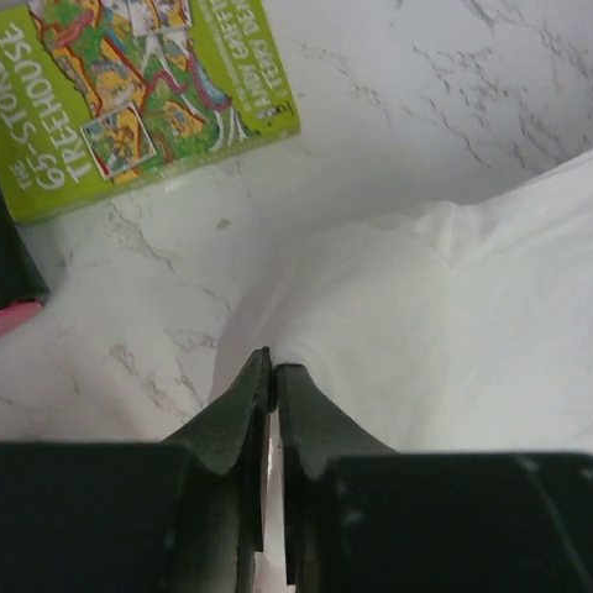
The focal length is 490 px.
Query: How far sideways must you move the gripper to be aligned with the green book? (Unit: centimetres) Use a full sentence.
Result: For the fingers to line up with the green book, the hand should shift 10.7 cm left.
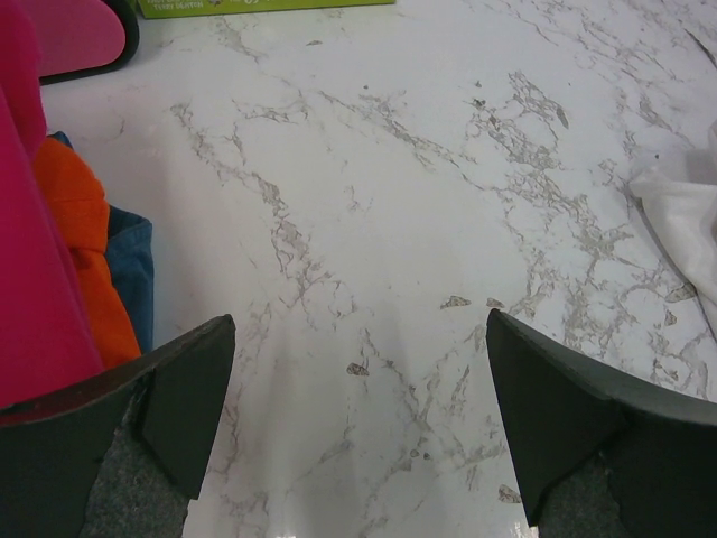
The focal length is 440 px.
Query: How far sideways must you move the gripper to be aligned with the white cloth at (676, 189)? (Unit: centimetres) Use a full sentence.
Result: For the fingers to line up with the white cloth, the hand should shift 16.8 cm right.
